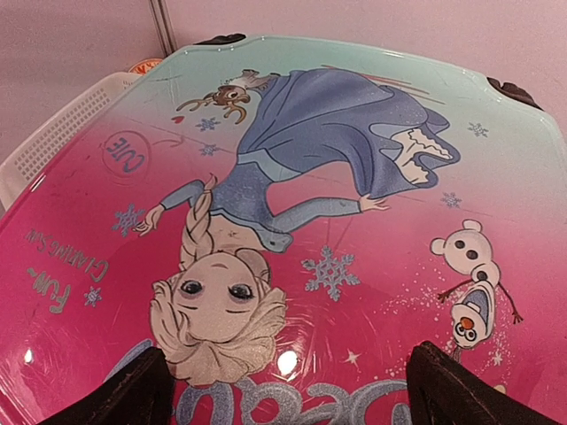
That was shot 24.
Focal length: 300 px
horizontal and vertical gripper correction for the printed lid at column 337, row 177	right by 1.0 inches; up by 1.5 inches
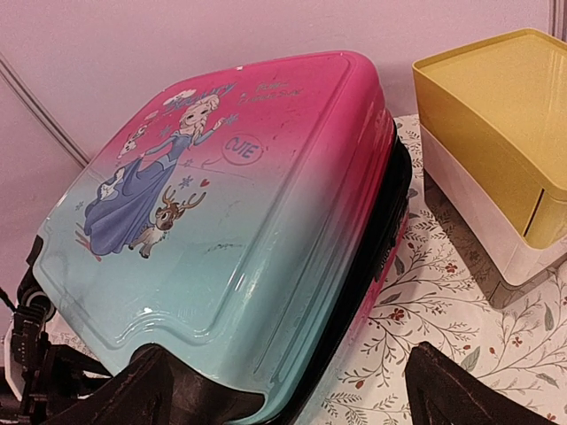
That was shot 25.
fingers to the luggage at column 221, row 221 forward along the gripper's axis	4.8 inches
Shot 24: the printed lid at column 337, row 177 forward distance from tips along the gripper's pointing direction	3.2 inches
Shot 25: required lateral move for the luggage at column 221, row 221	left
